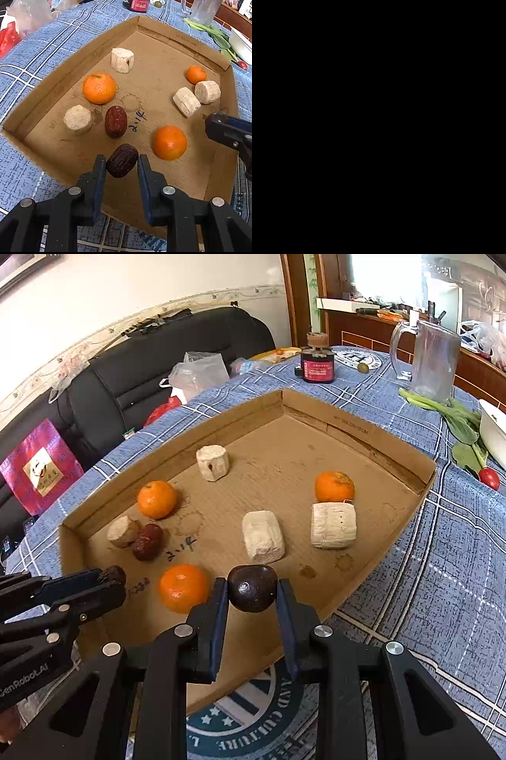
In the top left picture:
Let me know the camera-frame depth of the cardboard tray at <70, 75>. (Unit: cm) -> roughly 17.7 cm
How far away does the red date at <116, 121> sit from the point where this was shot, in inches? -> roughly 6.0 in
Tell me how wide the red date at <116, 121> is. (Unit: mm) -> roughly 21 mm
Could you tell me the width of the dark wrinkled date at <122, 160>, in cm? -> roughly 1.9 cm
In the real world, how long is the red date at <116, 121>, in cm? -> roughly 3.2 cm
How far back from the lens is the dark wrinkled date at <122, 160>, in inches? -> roughly 4.6 in
